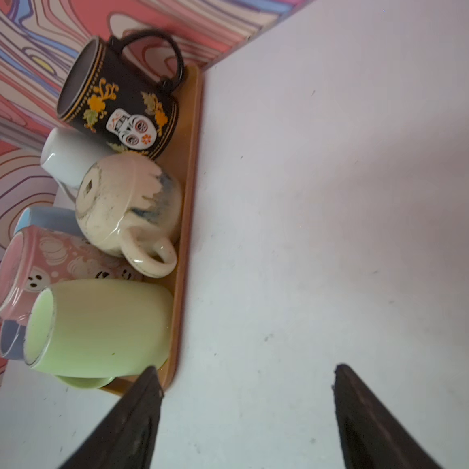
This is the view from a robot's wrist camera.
Query: In a depth map where nearer surfaces are rendered brighter, which of the green mug at x=99, y=324 or the light blue cup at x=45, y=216 would appear darker?
Result: the light blue cup
Query: Which border of the frame, right or left, lies nearest the green mug at x=99, y=324?
Result: left
Query: Hooking the white mug at x=129, y=198 and towing it rightward across the picture would take it which way, away from the centre or toward the centre?
Result: toward the centre
Query: Using a heat-style depth colormap where near is light and far is dark, would the black mug at x=113, y=103 or the green mug at x=99, y=324 be the lighter patch? Answer the green mug at x=99, y=324 or the black mug at x=113, y=103.
Result: the green mug
Query: If the light blue cup were pushed to the left in the image, would it end up nearer the photo's centre?
Result: no
Query: Viewed from the camera, which direction does the light blue cup move if it trades places with the white mug at x=129, y=198: left or right?
Result: right
